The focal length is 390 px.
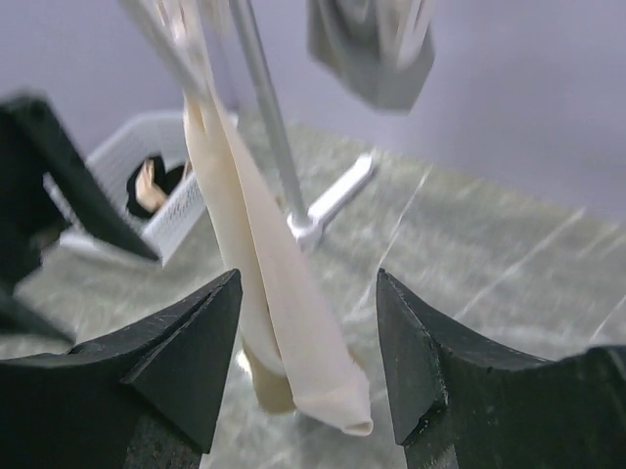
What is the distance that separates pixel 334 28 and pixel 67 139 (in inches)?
12.59

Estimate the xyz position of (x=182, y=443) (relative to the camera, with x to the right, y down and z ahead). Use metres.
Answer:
(-0.032, 0.049, 0.089)

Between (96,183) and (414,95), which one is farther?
(414,95)

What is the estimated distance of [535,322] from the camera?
0.46 m

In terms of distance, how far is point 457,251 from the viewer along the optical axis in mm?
551

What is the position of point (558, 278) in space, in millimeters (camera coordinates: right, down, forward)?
(308, 60, 492)

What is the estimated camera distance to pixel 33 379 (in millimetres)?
45

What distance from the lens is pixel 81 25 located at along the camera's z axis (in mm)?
683

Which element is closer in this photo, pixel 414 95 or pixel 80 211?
pixel 80 211

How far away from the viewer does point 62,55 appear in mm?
678

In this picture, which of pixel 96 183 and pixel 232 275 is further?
pixel 96 183

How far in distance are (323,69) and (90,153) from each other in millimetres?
495

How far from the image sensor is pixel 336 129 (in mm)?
811

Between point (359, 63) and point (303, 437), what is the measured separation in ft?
1.43

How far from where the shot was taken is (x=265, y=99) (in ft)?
1.47

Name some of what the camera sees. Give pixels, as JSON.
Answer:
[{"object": "underwear", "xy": [264, 283]}]

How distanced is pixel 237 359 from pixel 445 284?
29.2 centimetres

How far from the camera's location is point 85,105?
2.409ft
